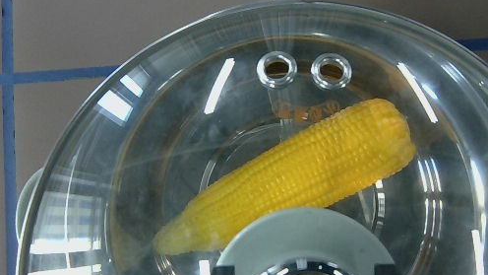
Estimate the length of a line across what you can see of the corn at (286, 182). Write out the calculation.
Actual size ≈ 16.5 cm
Endpoints: (156, 248), (406, 123)
Size in the image = sqrt((406 - 156)^2 + (248 - 123)^2) = 280 px
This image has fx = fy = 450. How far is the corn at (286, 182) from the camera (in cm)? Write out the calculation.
Distance = focal length * actual size / size in the image = 450 * 16.5 / 280 = 26.5 cm
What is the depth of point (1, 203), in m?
0.379
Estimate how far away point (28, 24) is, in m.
0.389
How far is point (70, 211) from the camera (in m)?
0.222
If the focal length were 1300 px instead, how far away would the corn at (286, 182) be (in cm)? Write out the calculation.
Distance = focal length * actual size / size in the image = 1300 * 16.5 / 280 = 76.6 cm
